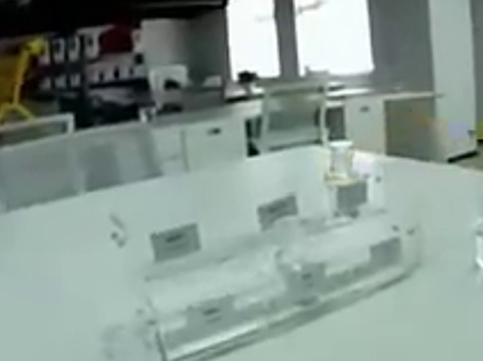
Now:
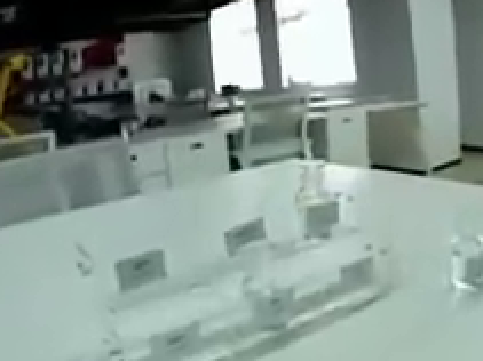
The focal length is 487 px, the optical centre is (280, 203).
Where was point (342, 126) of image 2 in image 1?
[359, 115]
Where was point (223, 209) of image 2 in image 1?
[254, 185]
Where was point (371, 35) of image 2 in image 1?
[389, 25]
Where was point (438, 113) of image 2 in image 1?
[454, 104]
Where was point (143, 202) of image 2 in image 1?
[167, 181]
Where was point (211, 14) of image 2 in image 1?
[228, 2]
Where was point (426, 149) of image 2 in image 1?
[443, 140]
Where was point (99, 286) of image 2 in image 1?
[134, 257]
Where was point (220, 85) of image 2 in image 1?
[237, 73]
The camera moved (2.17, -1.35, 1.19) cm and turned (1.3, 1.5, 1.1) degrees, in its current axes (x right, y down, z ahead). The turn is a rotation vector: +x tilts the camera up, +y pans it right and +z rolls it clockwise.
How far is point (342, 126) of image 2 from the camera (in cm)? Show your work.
Match in image 1: (359, 115)
Lens distortion: small
Without the rotation = (359, 115) rotated by (-1.3, -1.5, -1.1) degrees = (344, 125)
Shift in x = 344 − 342 = 2 px, too small to triangulate
Depth ≈ 340.7 cm
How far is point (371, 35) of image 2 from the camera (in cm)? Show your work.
Match in image 1: (389, 25)
Lens distortion: too large to triangulate
Depth ≈ 461.5 cm
